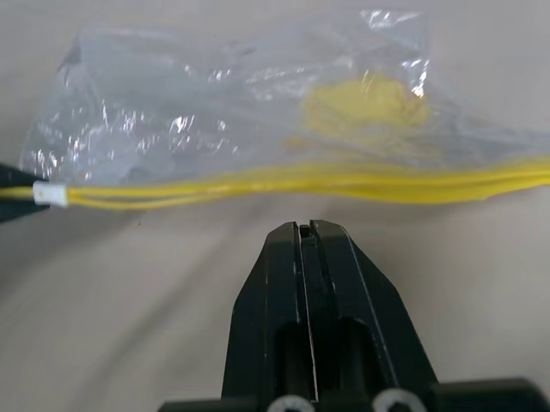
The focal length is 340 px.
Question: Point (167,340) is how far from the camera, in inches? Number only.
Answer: 4.7

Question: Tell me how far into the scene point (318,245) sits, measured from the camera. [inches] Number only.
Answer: 3.0

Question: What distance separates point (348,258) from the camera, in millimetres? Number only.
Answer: 69

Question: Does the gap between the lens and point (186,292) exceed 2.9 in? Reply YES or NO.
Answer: YES.

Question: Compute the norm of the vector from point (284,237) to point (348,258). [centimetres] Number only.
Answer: 1.6

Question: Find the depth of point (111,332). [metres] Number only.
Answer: 0.124

